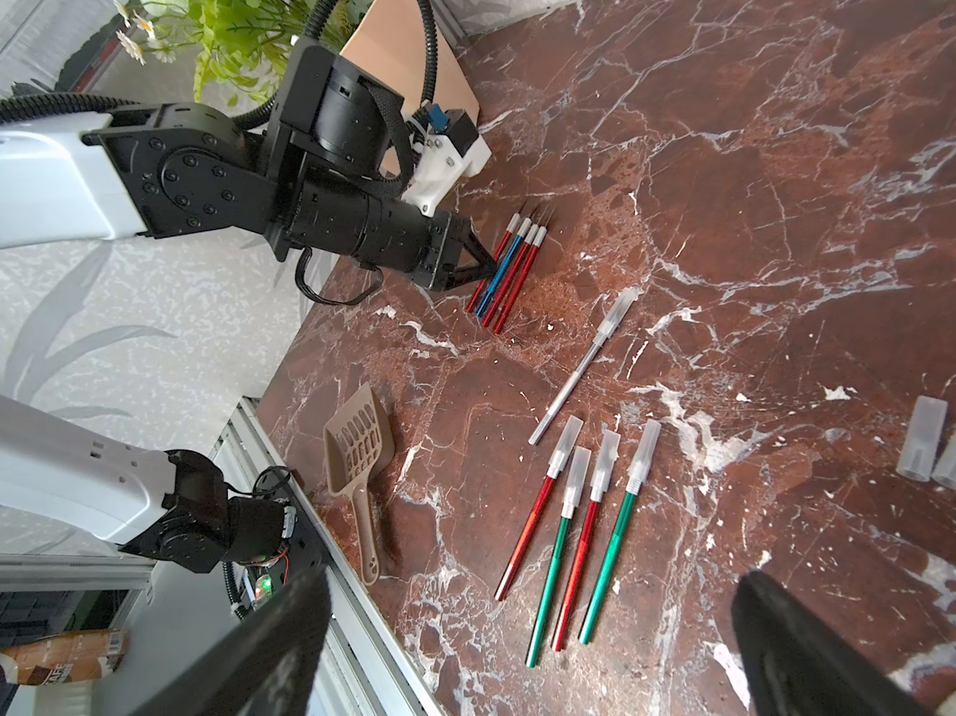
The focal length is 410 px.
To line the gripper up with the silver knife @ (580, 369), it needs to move 4 cm to the right.
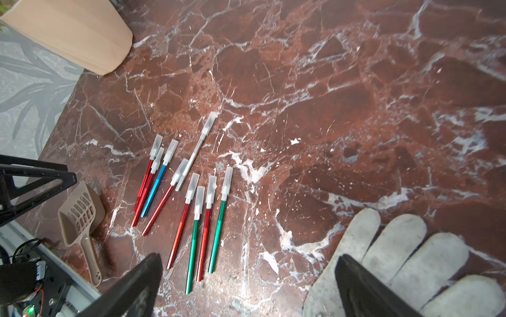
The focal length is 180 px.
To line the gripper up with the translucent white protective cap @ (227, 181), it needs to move 3 cm to the left.
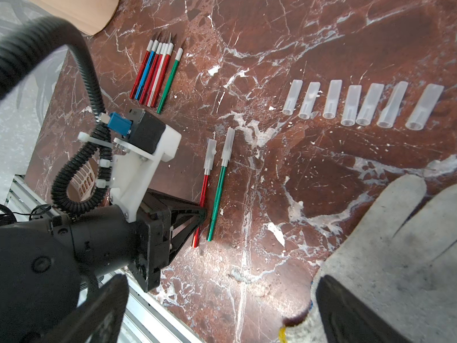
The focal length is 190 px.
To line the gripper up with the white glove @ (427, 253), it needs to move 17 cm to the right.
